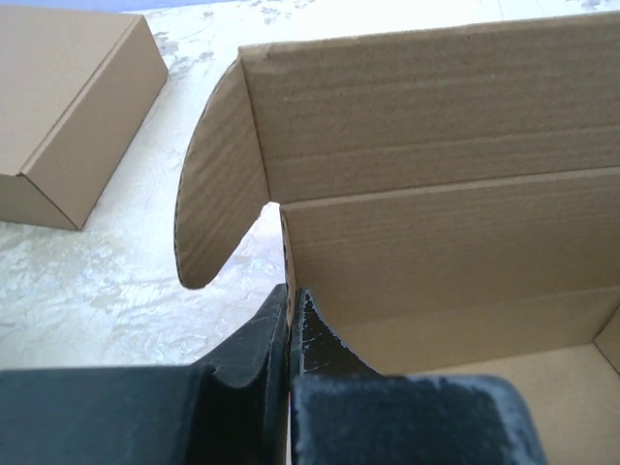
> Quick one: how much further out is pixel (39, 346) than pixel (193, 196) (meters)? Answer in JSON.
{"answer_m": 0.138}
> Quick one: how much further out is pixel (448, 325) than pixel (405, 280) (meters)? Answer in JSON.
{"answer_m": 0.030}
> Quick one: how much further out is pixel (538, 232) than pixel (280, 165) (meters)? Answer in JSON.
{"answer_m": 0.033}
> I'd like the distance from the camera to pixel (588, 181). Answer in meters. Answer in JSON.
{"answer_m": 0.126}
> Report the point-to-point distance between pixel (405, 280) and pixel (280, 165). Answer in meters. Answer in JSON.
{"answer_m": 0.076}
